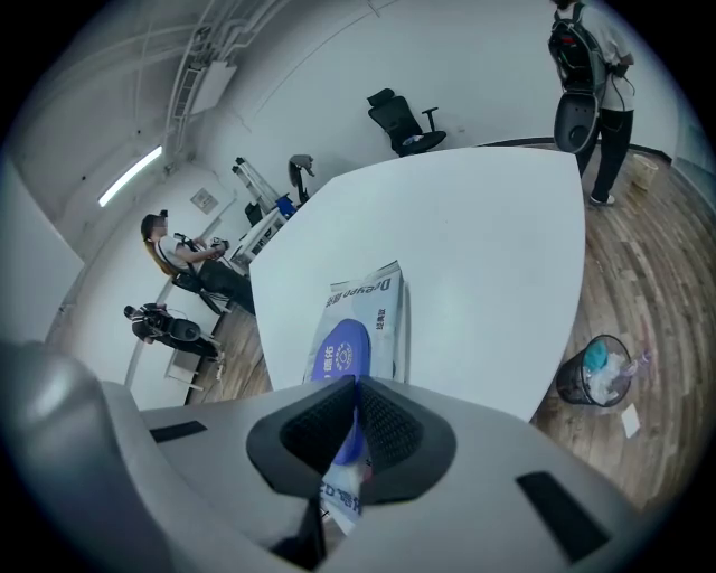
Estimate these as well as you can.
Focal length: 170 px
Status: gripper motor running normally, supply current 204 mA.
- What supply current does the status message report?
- 204 mA
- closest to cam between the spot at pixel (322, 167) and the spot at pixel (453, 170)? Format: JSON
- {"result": "spot at pixel (453, 170)"}
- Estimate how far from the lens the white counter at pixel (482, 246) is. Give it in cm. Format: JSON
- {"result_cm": 16.1}
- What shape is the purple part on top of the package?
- It is a long oval.
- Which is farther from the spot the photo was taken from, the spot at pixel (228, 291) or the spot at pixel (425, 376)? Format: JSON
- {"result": "spot at pixel (228, 291)"}
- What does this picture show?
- A gripper reaches toward a soft package on a white table in a room with people, office chairs and a waste bin.
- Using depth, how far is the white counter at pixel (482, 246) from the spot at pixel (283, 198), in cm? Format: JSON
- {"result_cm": 255.7}
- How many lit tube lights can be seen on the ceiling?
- There is one lit tube light.
